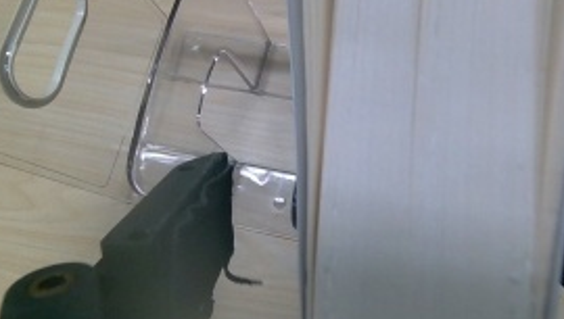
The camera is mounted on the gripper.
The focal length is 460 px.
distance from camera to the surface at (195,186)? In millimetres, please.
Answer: 85 mm
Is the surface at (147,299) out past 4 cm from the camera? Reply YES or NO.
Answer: YES
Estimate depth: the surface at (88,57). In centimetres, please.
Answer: 39.4 cm
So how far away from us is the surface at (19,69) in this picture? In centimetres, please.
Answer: 40.6 cm
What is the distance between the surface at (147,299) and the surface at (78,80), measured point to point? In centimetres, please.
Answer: 35.9 cm
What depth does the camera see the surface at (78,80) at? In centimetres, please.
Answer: 39.0 cm
